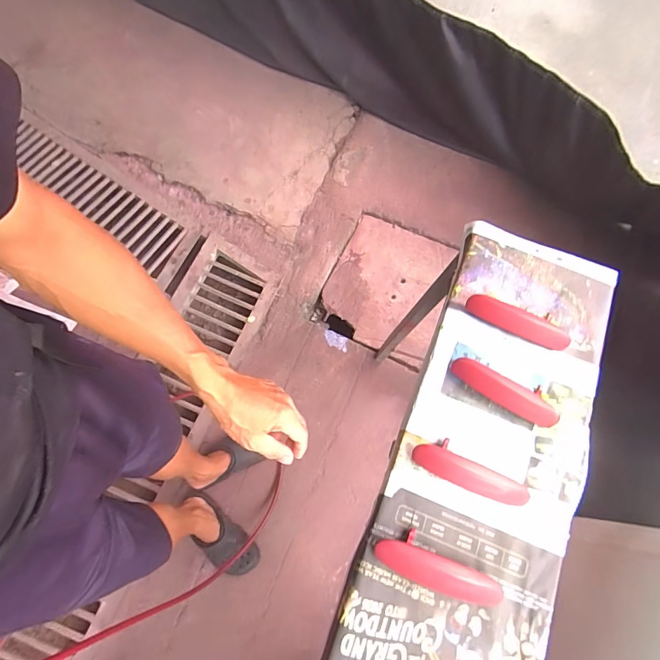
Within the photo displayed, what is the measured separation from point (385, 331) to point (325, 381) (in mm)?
266

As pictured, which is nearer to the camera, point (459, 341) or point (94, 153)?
point (459, 341)

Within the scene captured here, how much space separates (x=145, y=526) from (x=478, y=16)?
260.8cm

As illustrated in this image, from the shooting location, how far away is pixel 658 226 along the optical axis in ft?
4.042

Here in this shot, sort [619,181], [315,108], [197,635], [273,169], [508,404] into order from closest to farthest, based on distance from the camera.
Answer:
[508,404] → [197,635] → [619,181] → [273,169] → [315,108]

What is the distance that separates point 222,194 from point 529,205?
1.148 m

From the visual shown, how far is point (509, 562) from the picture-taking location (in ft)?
1.761

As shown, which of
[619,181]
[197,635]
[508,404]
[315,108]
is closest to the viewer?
[508,404]

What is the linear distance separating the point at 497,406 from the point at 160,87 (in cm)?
183.2

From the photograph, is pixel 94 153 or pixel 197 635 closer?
pixel 197 635

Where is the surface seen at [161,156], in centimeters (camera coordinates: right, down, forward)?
(-67.1, -69.0, 160.1)

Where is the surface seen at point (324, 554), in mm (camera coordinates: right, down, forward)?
(-15, 644, 1154)

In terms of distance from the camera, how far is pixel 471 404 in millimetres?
606

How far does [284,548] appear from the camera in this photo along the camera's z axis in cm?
115.0

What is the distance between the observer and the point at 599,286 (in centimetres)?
68.6

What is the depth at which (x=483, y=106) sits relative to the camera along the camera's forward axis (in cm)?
141.5

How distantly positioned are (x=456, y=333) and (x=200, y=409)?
2.997ft

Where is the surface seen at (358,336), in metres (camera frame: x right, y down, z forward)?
(0.097, 0.023, 1.372)

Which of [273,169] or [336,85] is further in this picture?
[336,85]

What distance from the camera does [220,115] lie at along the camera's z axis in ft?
5.336

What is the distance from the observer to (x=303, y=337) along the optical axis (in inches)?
53.17

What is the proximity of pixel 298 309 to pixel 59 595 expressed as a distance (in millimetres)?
1004

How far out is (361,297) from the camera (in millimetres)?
1428
